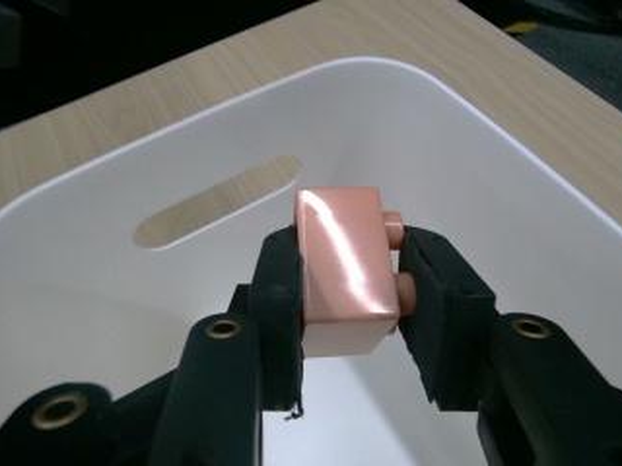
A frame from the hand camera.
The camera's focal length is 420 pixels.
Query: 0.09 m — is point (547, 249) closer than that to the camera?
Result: No
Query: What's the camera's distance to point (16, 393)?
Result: 0.131 m
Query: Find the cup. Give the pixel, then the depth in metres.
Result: Not in this picture
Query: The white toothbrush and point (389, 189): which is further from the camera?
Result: Not found
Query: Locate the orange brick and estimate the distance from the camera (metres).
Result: (343, 266), 0.091 m
